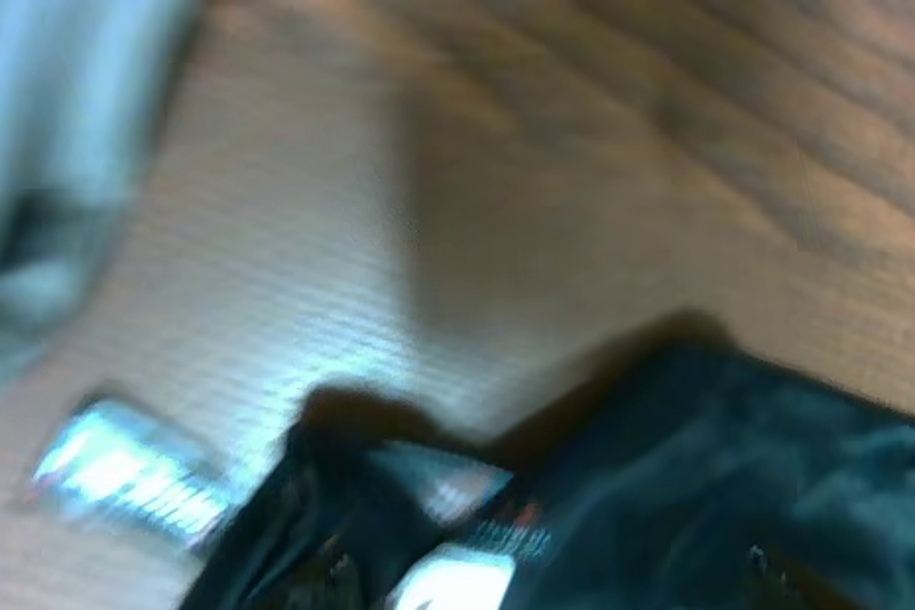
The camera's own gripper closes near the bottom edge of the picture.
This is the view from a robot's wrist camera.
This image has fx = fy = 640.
The side-to-side move that centers the gripper on the dark garment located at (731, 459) is 50 mm right.
In the pointing direction, the distance still to close between the jaws and the dark garment is 74 mm.
